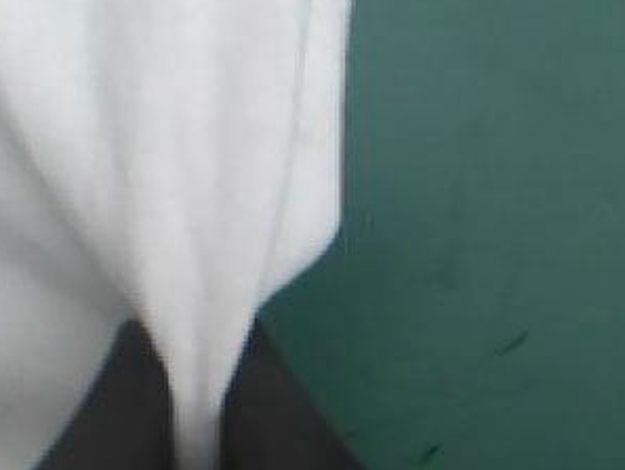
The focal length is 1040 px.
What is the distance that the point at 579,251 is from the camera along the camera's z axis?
254 mm

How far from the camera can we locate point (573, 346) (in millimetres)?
257

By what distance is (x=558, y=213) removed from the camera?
0.252 meters

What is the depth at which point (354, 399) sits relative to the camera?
25.5cm

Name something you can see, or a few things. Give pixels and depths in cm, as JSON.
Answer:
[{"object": "bench", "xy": [596, 87], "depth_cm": 24.7}]

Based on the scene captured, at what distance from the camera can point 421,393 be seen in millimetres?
256

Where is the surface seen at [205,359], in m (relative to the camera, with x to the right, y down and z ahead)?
(-0.011, 0.013, 0.108)

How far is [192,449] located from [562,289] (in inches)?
6.38

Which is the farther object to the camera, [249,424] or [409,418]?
[409,418]

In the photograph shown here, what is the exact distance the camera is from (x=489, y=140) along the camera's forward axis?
9.73 inches

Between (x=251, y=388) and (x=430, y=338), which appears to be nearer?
(x=251, y=388)

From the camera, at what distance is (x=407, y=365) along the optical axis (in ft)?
0.836

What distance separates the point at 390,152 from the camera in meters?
0.246

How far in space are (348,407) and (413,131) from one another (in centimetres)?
6.7

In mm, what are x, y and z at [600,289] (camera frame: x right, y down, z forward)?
(66, 12, 256)

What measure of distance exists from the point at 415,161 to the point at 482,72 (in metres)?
0.025

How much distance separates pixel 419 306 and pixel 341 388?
0.027 meters
